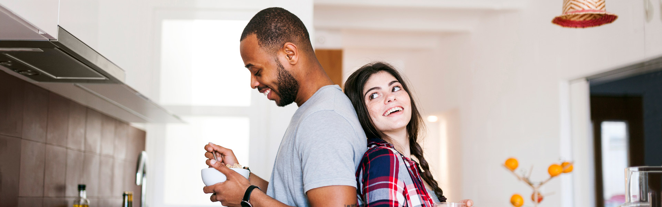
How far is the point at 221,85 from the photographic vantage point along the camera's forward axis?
2.50 m

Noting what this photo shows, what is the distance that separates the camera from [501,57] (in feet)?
13.8

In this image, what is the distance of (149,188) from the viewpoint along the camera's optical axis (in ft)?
8.23

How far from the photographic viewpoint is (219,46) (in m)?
2.47

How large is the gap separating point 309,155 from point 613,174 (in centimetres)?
294

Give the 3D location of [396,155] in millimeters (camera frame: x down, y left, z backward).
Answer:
(129, -163, -1225)

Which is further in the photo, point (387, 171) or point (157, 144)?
point (157, 144)

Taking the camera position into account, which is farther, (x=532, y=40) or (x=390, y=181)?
(x=532, y=40)

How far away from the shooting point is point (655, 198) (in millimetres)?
1120

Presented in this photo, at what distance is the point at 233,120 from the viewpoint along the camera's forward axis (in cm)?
252

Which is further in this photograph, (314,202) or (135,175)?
(135,175)

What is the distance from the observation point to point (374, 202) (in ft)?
3.68

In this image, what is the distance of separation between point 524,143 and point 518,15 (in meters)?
1.04

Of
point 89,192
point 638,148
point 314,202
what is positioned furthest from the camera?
point 638,148

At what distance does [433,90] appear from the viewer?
18.7ft

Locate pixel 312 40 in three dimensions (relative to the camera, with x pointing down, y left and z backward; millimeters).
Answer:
(-326, 97, -2549)

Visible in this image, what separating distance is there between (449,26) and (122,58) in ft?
11.9

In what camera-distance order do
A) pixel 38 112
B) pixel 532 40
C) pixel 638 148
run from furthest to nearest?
pixel 532 40, pixel 638 148, pixel 38 112

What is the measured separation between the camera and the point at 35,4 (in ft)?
3.52

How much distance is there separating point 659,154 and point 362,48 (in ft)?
11.6

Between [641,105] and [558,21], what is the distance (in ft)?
3.51

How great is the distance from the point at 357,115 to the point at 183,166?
1396 mm

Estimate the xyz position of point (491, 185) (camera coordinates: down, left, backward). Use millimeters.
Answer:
(708, -1379, -4242)
